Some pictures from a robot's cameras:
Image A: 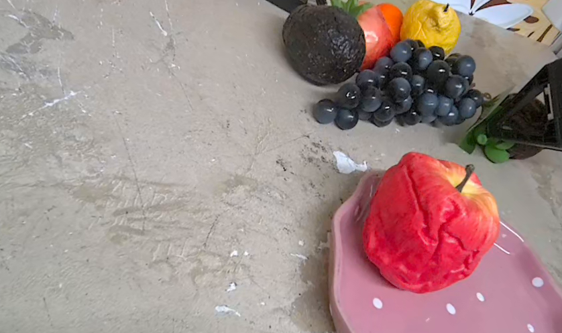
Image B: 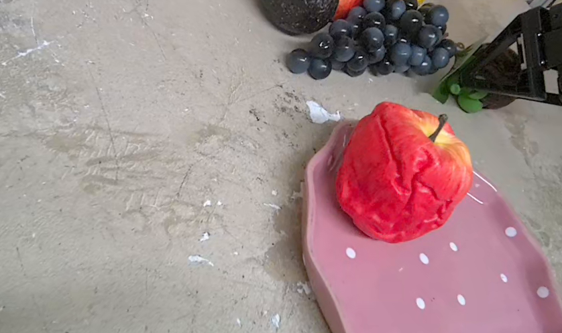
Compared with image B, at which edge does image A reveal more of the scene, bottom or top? Top
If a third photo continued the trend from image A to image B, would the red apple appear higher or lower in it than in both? Higher
